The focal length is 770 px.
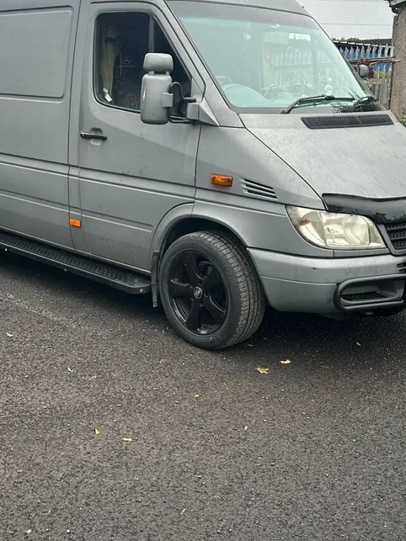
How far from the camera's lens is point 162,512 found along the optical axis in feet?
10.7

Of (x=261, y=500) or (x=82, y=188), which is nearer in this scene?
(x=261, y=500)

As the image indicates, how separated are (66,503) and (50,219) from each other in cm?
308

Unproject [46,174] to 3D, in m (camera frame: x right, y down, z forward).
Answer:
(-1.22, -0.75, 5.89)

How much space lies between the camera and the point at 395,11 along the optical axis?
17.3 meters

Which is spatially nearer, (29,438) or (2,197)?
(29,438)

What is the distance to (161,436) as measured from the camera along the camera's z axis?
3.91 meters

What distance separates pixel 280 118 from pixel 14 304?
98.9 inches

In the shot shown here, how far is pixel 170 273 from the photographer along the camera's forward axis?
16.9ft

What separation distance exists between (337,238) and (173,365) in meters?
1.28

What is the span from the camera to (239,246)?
4825mm

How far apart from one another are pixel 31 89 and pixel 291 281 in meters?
2.76

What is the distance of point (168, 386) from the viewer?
449cm

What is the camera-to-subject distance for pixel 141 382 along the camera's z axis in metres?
4.54

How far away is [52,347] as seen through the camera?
16.4ft

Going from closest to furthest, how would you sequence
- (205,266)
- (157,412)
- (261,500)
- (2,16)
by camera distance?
(261,500), (157,412), (205,266), (2,16)

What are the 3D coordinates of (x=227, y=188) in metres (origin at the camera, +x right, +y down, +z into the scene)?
(0.15, -0.51, 4.73)

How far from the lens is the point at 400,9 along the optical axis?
17166 millimetres

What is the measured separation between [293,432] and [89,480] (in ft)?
3.67

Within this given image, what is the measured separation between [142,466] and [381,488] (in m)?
1.08

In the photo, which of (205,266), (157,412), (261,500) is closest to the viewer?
(261,500)

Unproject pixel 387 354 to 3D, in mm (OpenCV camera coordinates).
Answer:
(1194, 542, 5099)

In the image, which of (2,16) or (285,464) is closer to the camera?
(285,464)
